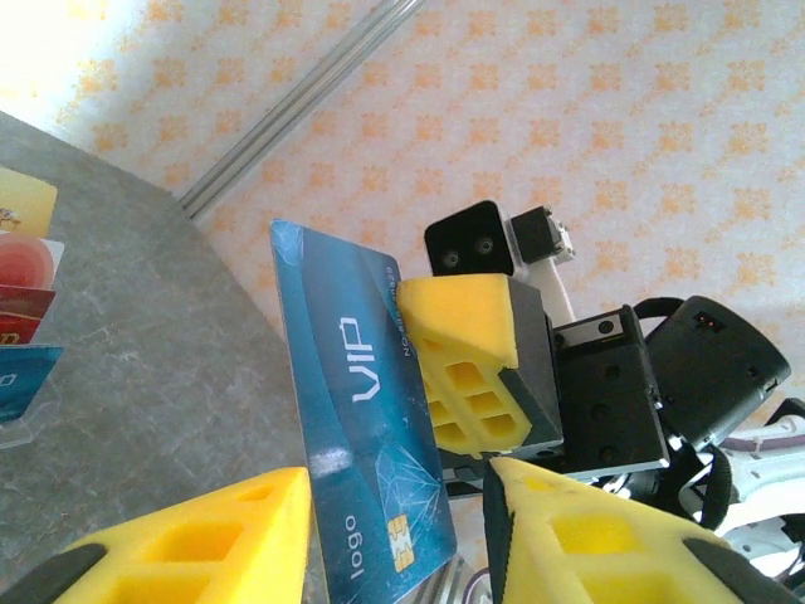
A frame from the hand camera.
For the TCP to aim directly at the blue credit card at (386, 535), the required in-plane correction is 0.003 meters to the left and 0.021 meters down.
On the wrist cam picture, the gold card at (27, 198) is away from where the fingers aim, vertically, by 0.004 meters up.
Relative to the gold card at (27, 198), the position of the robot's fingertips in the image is lower.
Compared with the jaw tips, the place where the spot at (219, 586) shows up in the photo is lower.
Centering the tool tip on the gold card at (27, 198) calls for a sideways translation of 0.217 meters to the left.
